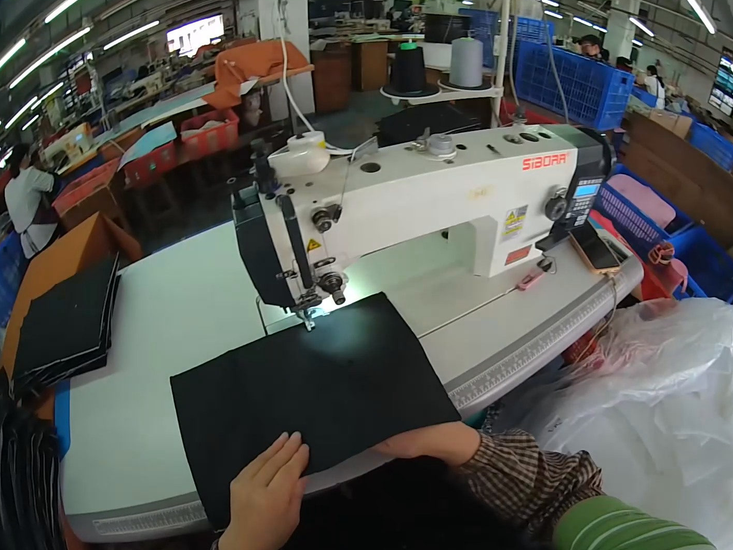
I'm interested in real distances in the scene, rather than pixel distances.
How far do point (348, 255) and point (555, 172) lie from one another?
30.5 cm

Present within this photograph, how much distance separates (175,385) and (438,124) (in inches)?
59.53

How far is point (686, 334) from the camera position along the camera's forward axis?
396 mm

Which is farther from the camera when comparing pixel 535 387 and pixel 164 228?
pixel 164 228

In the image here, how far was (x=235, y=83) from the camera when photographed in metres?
1.717

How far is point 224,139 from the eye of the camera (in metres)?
1.656

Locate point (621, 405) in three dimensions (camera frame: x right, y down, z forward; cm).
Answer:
(48.8, 26.3, 43.7)

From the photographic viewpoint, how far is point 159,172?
1.629 meters

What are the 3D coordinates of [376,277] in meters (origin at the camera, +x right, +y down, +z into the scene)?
(0.016, 0.004, 0.527)

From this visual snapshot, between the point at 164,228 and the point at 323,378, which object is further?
the point at 164,228

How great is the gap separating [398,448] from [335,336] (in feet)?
0.574

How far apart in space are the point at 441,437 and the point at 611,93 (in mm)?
1891

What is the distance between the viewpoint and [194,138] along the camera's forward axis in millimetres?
1521

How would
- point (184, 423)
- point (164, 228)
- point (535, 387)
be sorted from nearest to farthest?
point (184, 423) < point (535, 387) < point (164, 228)

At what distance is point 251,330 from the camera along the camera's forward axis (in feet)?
1.483

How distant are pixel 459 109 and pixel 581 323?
1.150m

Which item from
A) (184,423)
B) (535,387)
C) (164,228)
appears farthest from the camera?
(164,228)

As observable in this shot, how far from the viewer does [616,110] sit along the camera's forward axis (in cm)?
124.4

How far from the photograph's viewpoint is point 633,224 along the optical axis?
1.249 meters

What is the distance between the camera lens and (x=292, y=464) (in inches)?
10.64

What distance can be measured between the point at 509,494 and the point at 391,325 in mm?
262

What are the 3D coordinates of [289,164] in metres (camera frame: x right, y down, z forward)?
(-0.073, -0.100, 0.275)
